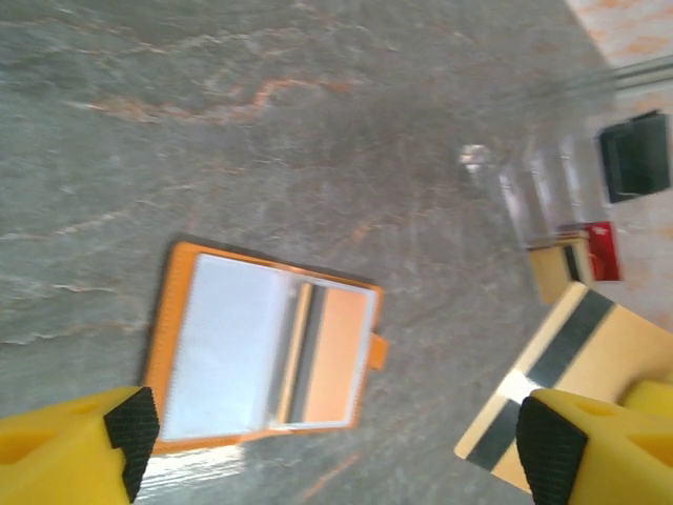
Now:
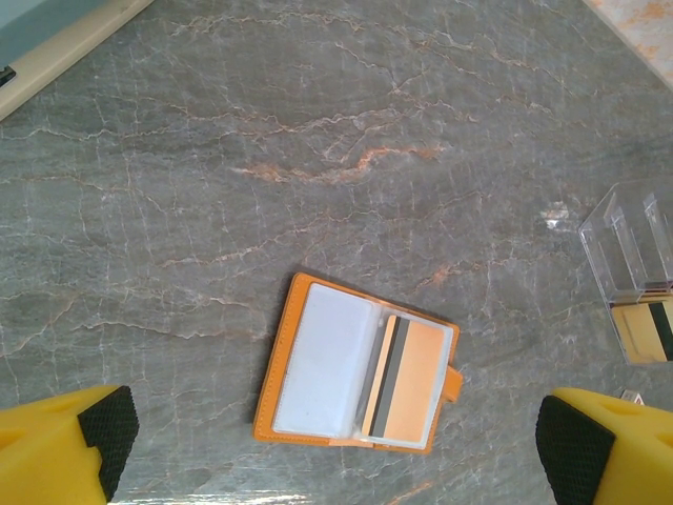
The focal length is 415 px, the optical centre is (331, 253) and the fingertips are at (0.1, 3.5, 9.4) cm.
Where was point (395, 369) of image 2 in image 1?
[313, 344]
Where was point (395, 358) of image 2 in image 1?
[312, 332]
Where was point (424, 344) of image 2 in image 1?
[345, 312]
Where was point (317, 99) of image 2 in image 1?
[191, 8]
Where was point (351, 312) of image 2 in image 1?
[255, 285]
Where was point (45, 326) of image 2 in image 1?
out of view
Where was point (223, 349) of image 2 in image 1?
[83, 351]
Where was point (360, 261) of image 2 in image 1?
[263, 221]
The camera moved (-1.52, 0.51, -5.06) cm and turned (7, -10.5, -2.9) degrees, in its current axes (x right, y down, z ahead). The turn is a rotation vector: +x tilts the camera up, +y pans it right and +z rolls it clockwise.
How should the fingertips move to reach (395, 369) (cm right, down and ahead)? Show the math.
Same point in image 1: (313, 344)
Lens distortion: small
Without the rotation = (313, 344) rotated by (-7, 10.5, 2.9) degrees = (384, 401)
Disparity in y = 401 - 369 = 32 px
Pixels from centre = 401 - 253 = 148 px
Depth = (focal length × move down - pixels from centre × move ahead) / disparity = (415 × 0.51 - 148 × (-5.06)) / 32 = (211.65 - (-748.88)) / 32 = 960.53 / 32 = 30.0 cm
Right of the camera = (x - centre x) × depth / focal length = (395 - 331) × 30.0 / 415 = 4.6 cm
Down from the camera = (y - centre y) × depth / focal length = (369 - 253) × 30.0 / 415 = 8.4 cm
From the fingertips = (right, down, depth) - fingertips = (4.6, 8.4, 30.0) - (0.1, 3.5, 9.4) = (4.5, 4.9, 20.6) cm
Between the fingers? no
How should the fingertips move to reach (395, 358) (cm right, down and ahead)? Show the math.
Same point in image 1: (312, 332)
Lens distortion: small
Without the rotation = (312, 332) rotated by (-7, 10.5, 2.9) degrees = (384, 388)
Disparity in y = 388 - 358 = 30 px
Pixels from centre = 388 - 253 = 135 px
Depth = (focal length × move down - pixels from centre × move ahead) / disparity = (415 × 0.51 - 135 × (-5.06)) / 30 = (211.65 - (-683.1)) / 30 = 894.75 / 30 = 29.8 cm
Right of the camera = (x - centre x) × depth / focal length = (395 - 331) × 29.8 / 415 = 4.6 cm
Down from the camera = (y - centre y) × depth / focal length = (358 - 253) × 29.8 / 415 = 7.5 cm
From the fingertips = (right, down, depth) - fingertips = (4.6, 7.5, 29.8) - (0.1, 3.5, 9.4) = (4.5, 4.0, 20.4) cm
Between the fingers? no
